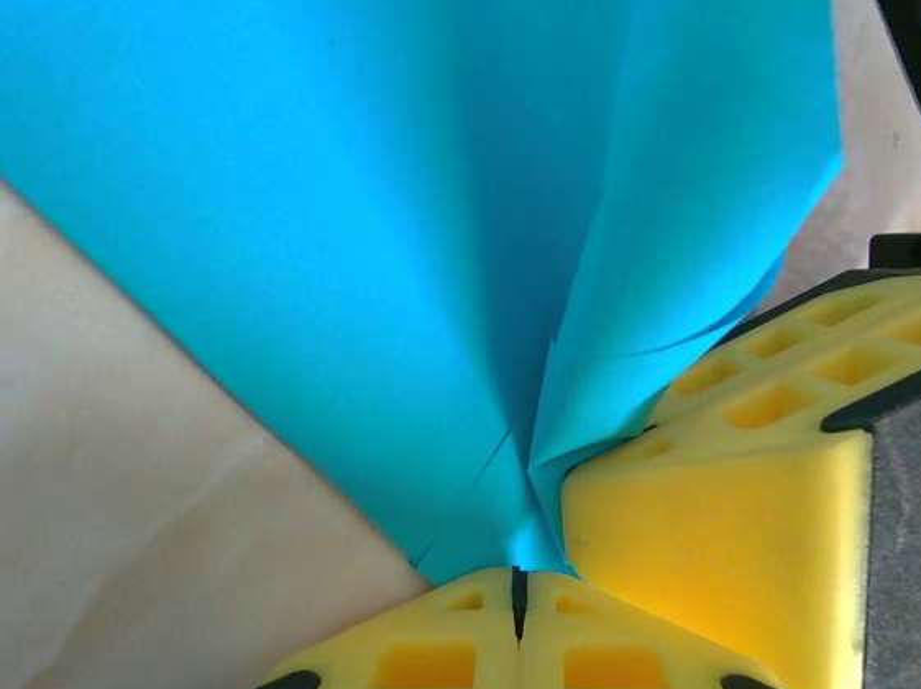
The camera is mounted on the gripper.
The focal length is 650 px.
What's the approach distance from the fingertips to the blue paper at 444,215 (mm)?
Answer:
The blue paper at 444,215 is 8 mm ahead.
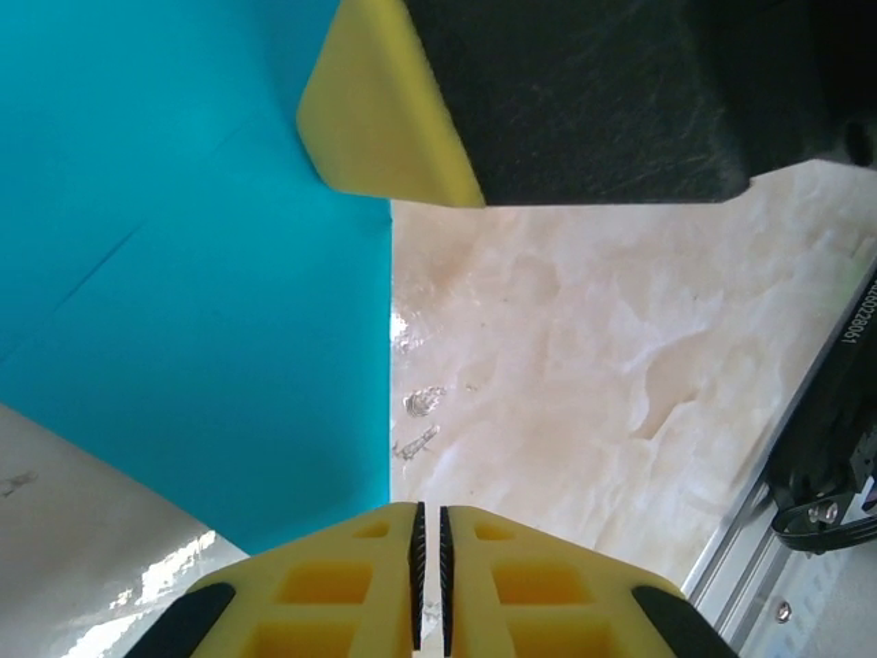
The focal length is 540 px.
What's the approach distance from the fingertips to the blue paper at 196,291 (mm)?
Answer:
The blue paper at 196,291 is 20 mm ahead.
